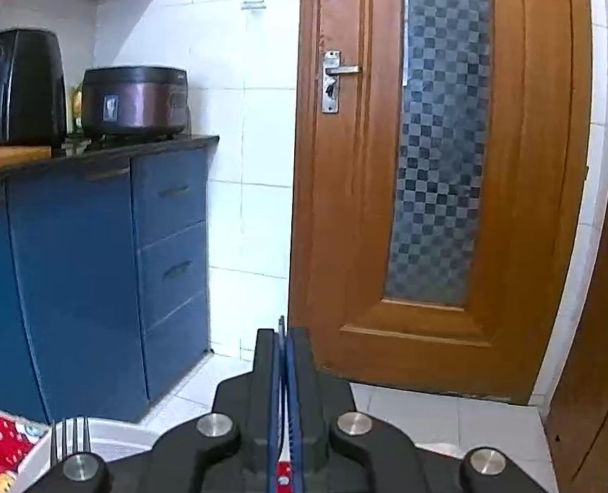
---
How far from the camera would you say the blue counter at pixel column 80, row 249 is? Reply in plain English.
0.832 m.
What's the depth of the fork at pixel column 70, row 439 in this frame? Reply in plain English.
0.279 m or so.
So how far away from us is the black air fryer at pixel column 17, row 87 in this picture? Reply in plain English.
The camera is 0.745 m from the black air fryer at pixel column 17, row 87.
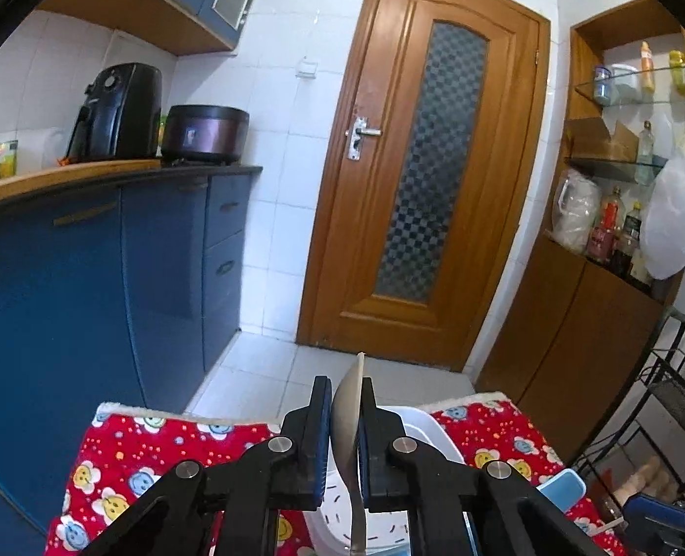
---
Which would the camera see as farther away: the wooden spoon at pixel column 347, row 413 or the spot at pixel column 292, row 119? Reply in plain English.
My answer is the spot at pixel column 292, row 119.
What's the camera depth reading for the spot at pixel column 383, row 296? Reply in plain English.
It's 1.332 m away.
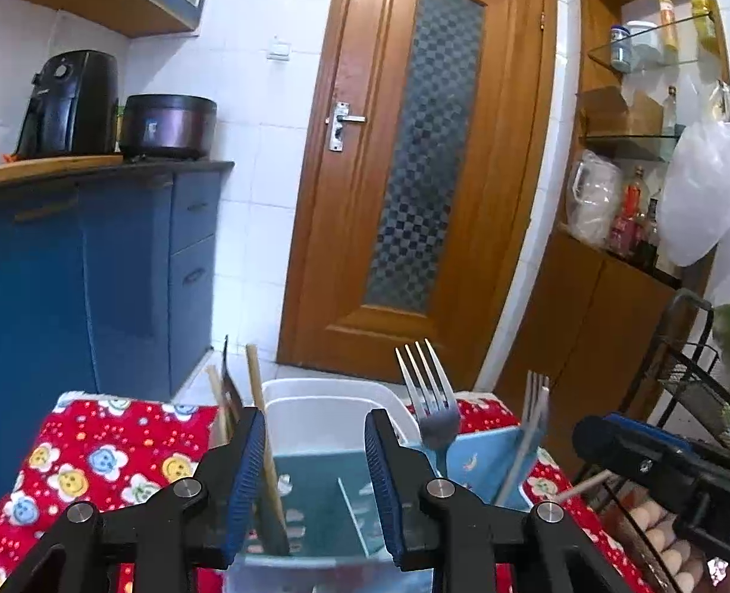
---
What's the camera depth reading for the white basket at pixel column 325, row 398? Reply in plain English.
Estimated at 0.320 m.
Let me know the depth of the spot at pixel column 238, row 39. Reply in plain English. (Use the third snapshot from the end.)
Looks like 1.215 m.
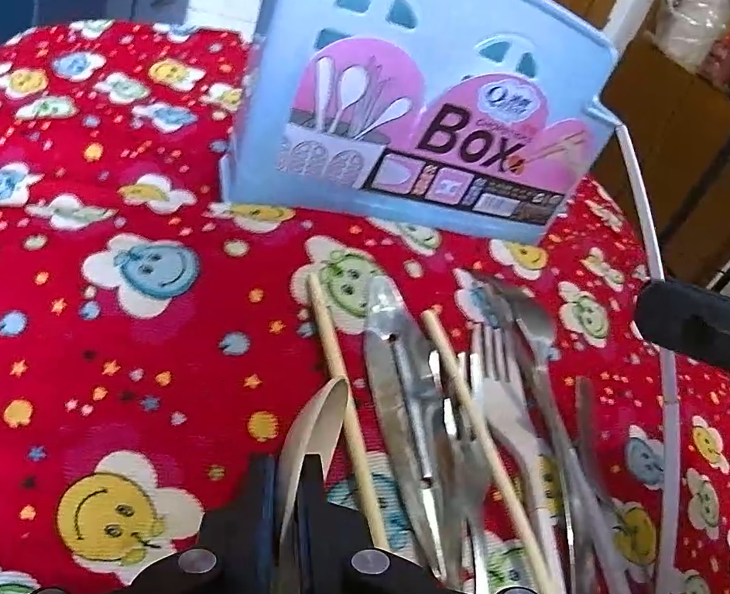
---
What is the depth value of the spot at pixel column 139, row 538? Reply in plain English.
Approximately 0.098 m.
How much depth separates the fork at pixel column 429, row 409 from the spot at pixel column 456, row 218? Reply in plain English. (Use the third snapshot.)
That's about 1.118 m.
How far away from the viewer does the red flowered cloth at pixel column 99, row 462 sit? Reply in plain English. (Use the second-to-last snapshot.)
It's roughly 0.241 m from the lens.
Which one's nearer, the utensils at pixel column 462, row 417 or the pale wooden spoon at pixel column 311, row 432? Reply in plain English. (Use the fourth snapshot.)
The closer one is the pale wooden spoon.
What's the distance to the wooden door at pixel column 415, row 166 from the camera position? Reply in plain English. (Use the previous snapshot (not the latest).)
It's about 1.245 m away.
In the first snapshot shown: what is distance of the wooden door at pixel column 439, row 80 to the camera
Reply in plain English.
Close to 1.098 m.
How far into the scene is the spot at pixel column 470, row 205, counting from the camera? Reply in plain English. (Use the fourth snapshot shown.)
It's 0.238 m away.
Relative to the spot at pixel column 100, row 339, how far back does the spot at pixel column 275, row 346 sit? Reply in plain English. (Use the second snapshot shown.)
0.942 m more distance.
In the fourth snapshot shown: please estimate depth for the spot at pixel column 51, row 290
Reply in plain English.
Estimated at 0.132 m.
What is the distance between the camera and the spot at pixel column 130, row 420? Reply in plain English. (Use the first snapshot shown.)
Somewhere near 1.076 m.
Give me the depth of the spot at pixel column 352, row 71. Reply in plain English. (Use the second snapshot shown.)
Looks like 1.000 m.
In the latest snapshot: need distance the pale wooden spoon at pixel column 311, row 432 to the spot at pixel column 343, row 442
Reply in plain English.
About 0.022 m.
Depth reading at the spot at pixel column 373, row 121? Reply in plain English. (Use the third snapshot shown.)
Its depth is about 1.173 m.
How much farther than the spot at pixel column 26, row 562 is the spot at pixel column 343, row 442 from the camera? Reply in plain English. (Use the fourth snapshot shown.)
Just about 0.061 m.
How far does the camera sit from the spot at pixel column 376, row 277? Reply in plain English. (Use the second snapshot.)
The depth is 1.294 m.
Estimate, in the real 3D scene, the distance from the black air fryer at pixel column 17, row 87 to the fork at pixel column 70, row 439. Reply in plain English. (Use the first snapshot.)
The distance is about 0.811 m.
